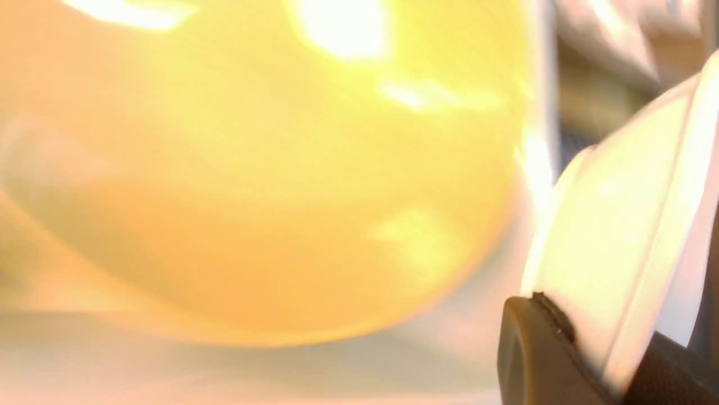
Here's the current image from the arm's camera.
The point at (x=608, y=385) nearer to the lens than the point at (x=253, y=47)? Format: JSON
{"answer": true}
Depth comparison between the point at (x=587, y=369) and the point at (x=180, y=90): which is farther? Format: JSON
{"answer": "point at (x=180, y=90)"}
Out of the point at (x=610, y=358) and the point at (x=275, y=56), which one is the farther away? Format: JSON
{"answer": "point at (x=275, y=56)"}
